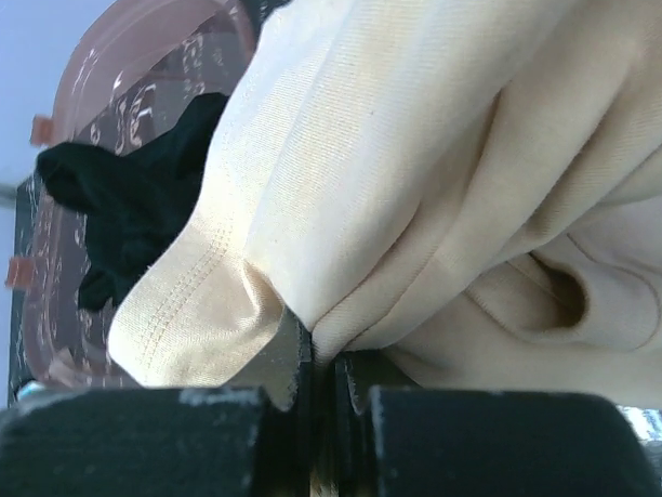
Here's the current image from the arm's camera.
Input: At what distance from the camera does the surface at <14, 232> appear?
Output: Somewhere near 0.797 m.
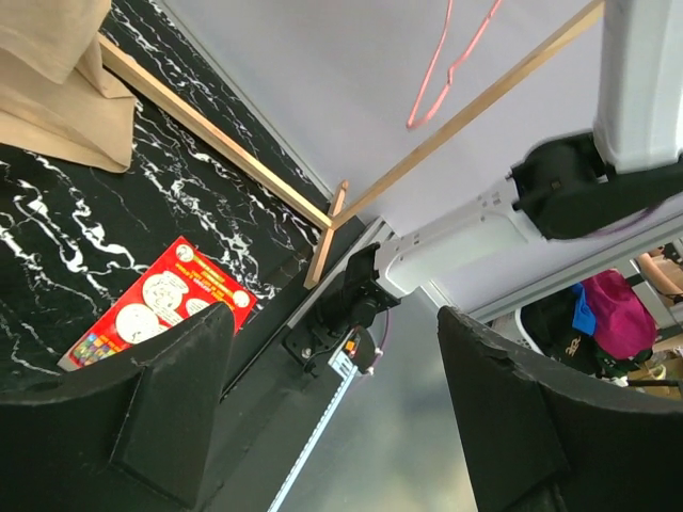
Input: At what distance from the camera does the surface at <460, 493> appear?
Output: Somewhere near 0.654 m.
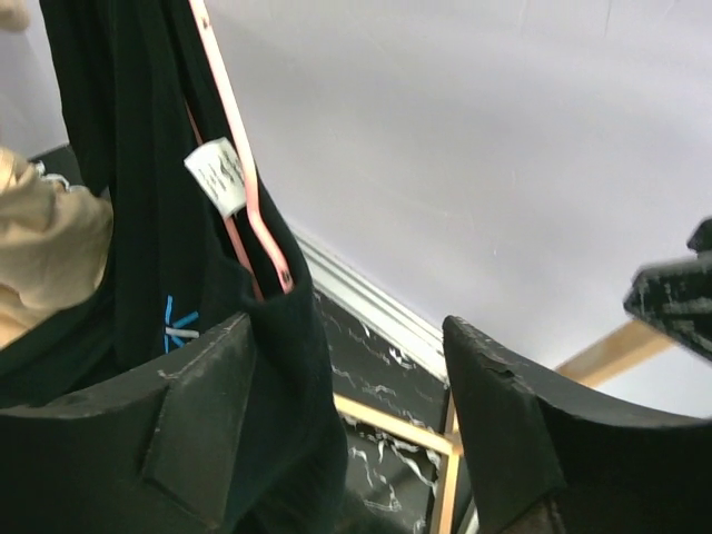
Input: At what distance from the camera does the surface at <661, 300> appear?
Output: Somewhere near 0.185 m.
